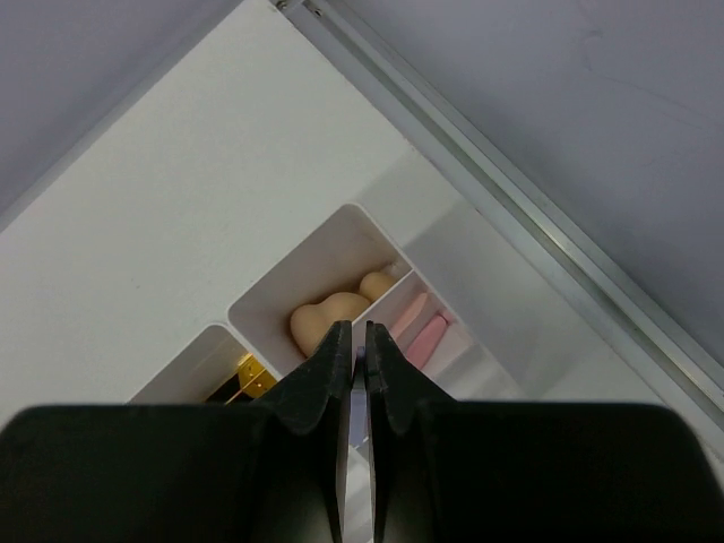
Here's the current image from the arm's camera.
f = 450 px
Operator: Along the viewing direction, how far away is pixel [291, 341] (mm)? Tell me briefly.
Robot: The distance from the camera to pixel [291, 341] is 298 mm.
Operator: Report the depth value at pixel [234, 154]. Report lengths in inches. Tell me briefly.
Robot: Pixel [234, 154] sits 16.3 in from the camera.
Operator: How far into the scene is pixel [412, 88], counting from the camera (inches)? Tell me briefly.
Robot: From where the picture was taken, pixel [412, 88] is about 15.8 in away.
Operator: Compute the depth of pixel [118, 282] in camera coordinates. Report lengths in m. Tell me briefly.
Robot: From the viewpoint of this photo, pixel [118, 282] is 0.421 m away.
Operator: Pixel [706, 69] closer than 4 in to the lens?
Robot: no
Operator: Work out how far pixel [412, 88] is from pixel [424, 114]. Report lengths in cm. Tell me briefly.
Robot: A straight line from pixel [412, 88] to pixel [424, 114] would be 2.9 cm long.
